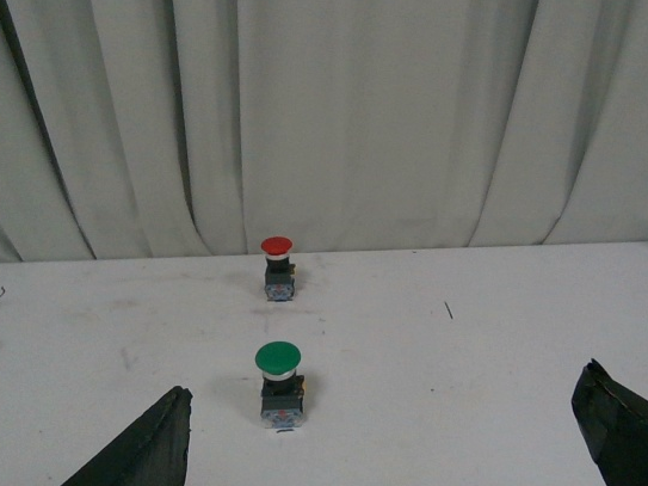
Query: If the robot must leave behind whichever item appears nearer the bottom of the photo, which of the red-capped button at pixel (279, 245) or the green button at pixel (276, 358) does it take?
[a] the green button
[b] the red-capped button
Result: b
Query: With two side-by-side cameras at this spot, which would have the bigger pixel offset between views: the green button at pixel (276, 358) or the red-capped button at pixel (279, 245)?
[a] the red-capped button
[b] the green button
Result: b
